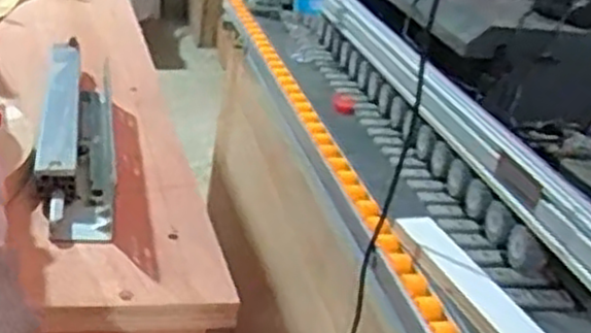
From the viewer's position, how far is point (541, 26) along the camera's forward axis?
125.5 cm

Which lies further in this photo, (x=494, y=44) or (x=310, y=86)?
(x=310, y=86)

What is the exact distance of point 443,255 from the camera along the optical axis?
95.8 centimetres

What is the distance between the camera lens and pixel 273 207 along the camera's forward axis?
5.440 ft

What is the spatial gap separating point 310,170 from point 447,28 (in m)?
0.343

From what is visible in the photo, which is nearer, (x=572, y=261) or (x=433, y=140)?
(x=572, y=261)

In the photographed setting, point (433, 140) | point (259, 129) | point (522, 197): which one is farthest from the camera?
point (259, 129)

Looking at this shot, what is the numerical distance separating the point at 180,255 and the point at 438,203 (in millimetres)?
665

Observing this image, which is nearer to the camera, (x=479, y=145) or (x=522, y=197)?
(x=522, y=197)

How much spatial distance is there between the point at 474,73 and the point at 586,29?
0.208 meters

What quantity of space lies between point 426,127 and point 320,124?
196mm

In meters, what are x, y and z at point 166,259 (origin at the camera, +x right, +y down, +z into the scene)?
(-0.086, 0.062, 0.512)

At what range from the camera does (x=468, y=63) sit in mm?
1210

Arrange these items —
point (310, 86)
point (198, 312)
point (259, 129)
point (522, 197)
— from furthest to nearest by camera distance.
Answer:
point (259, 129)
point (310, 86)
point (522, 197)
point (198, 312)

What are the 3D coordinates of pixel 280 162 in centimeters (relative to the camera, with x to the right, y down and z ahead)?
(-3.2, -0.8, 161.1)

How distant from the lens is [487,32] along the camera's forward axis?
3.987ft

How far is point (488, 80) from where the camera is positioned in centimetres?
120.0

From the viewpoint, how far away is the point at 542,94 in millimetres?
1360

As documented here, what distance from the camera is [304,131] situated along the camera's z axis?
1.350m

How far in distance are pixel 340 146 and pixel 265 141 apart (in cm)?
51.3

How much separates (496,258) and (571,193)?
0.150 meters

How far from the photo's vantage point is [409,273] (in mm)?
928

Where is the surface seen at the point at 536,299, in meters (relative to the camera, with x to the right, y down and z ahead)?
(0.281, 0.156, 0.938)
